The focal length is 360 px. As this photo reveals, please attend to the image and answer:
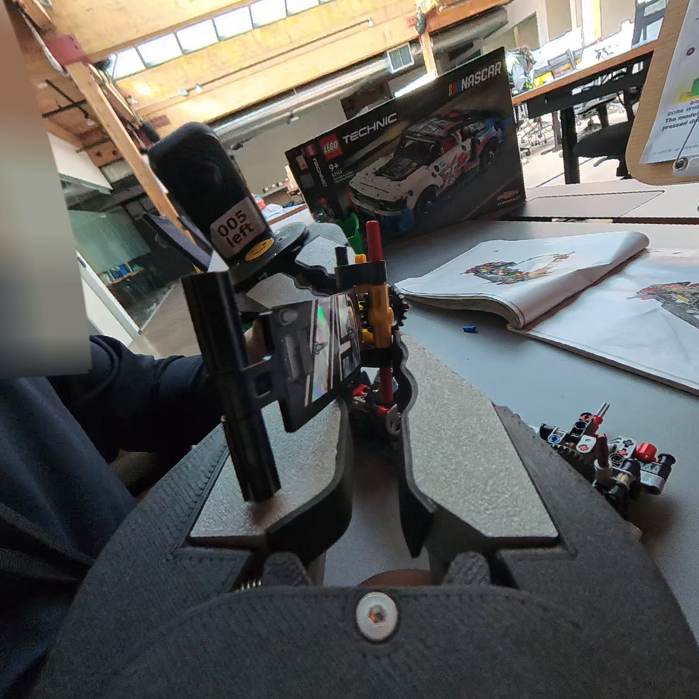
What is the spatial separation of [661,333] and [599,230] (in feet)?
0.925

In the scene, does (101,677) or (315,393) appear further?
(315,393)

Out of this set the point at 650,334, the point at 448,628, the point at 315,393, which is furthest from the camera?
the point at 650,334

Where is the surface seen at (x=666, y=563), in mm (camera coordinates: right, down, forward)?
(145, 98, 149)

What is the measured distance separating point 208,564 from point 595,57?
381.0cm

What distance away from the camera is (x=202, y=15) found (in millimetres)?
4335

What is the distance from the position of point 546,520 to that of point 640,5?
3.077 metres

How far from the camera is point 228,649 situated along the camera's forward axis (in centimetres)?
4.5

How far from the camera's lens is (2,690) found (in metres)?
0.166

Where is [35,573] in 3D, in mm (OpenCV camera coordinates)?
(-169, 123, 202)

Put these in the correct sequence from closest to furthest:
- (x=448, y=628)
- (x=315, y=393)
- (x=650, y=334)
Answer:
(x=448, y=628), (x=315, y=393), (x=650, y=334)

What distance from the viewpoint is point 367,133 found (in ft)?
2.428

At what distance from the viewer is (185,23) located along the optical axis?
4.343m

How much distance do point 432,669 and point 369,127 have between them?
840 mm

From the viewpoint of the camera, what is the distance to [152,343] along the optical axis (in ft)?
13.136

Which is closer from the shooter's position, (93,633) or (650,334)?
(93,633)

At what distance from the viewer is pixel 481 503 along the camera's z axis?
6.6 cm

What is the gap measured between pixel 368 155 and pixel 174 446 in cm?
65.6

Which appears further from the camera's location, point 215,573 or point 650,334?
point 650,334

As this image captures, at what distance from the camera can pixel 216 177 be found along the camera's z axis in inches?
9.70

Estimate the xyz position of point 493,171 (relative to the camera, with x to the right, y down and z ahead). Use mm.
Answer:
(296, -359, 735)

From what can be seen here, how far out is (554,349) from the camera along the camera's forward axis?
30.8cm

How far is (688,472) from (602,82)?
1.960 meters
